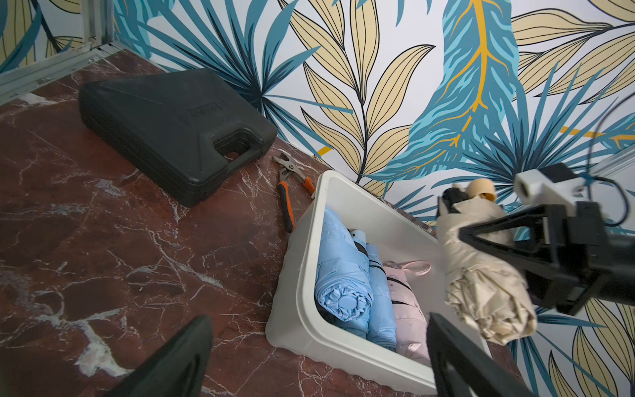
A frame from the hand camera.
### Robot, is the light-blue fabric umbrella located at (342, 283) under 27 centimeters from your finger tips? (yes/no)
Yes

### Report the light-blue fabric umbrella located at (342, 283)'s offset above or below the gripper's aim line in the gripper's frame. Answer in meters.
0.088 meters down

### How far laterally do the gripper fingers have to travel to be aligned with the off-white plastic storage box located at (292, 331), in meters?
0.025 meters left

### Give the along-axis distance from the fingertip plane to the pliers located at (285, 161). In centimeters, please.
42.3 centimeters

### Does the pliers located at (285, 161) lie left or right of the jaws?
Left

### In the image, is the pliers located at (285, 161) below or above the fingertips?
Above

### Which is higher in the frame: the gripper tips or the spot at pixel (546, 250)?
The spot at pixel (546, 250)

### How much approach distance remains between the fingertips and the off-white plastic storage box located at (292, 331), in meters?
0.080 meters

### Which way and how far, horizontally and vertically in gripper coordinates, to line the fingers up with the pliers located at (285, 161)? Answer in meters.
0.071 meters left, then 0.073 meters down

